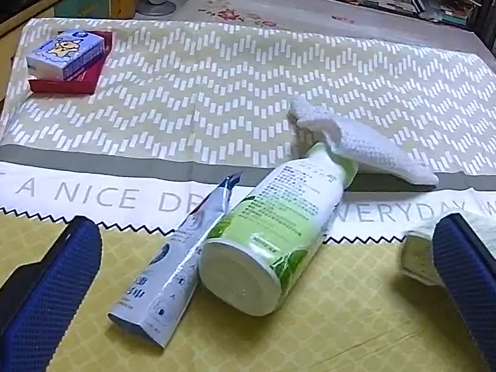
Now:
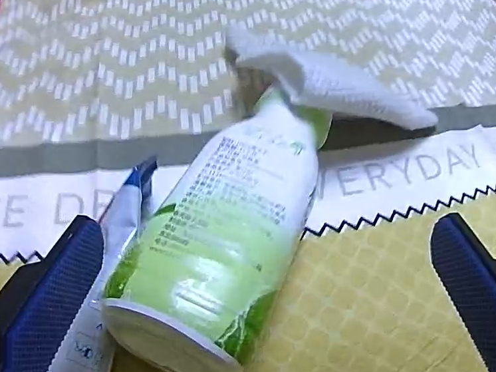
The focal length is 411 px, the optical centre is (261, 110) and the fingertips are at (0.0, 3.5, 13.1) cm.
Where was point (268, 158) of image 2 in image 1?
[312, 180]
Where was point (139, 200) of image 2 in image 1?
[226, 199]
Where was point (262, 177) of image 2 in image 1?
[307, 190]
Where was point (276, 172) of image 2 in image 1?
[316, 188]
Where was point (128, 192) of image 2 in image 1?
[220, 192]
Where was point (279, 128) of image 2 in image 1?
[321, 165]
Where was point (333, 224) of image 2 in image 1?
[349, 237]
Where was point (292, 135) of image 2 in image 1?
[329, 170]
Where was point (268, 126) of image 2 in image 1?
[315, 163]
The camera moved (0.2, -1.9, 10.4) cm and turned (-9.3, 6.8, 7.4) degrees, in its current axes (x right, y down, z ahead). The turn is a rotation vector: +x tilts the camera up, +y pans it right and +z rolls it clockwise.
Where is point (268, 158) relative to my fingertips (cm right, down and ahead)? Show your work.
Match in image 1: (312, 180)
Lens distortion: small
Corrected for the turn = (312, 180) rotated by (9.3, -6.8, -7.4) degrees = (267, 109)
Parallax in y = 109 - 158 = -49 px
Pixels from centre = 109 - 110 = -1 px
Depth = (focal length * move down - pixels from centre * move ahead) / parallax = (411 * (-1.9) - (-1) * 10.4) / (-49) = (-780.9 - (-10.4)) / (-49) = -770.5 / (-49) = 15.7 cm
Right of the camera = (x - centre x) * depth / focal length = (268 - 261) * 15.7 / 411 = 0.3 cm
Down from the camera = (y - centre y) * depth / focal length = (158 - 110) * 15.7 / 411 = 1.8 cm
Offset = (right, down, depth) - fingertips = (0.3, 1.8, 15.7) - (0.0, 3.5, 13.1) = (0.3, -1.7, 2.6) cm
Between the fingers? no
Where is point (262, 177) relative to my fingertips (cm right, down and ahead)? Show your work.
Match in image 1: (307, 190)
Lens distortion: small
Corrected for the turn = (307, 190) rotated by (9.3, -6.8, -7.4) degrees = (263, 119)
Parallax in y = 119 - 177 = -58 px
Pixels from centre = 119 - 110 = 9 px
Depth = (focal length * move down - pixels from centre * move ahead) / parallax = (411 * (-1.9) - 9 * 10.4) / (-58) = (-780.9 - 93.6) / (-58) = -874.5 / (-58) = 15.1 cm
Right of the camera = (x - centre x) * depth / focal length = (262 - 261) * 15.1 / 411 = 0.0 cm
Down from the camera = (y - centre y) * depth / focal length = (177 - 110) * 15.1 / 411 = 2.5 cm
Offset = (right, down, depth) - fingertips = (0.0, 2.5, 15.1) - (0.0, 3.5, 13.1) = (0.0, -1.0, 2.0) cm
Between the fingers? no
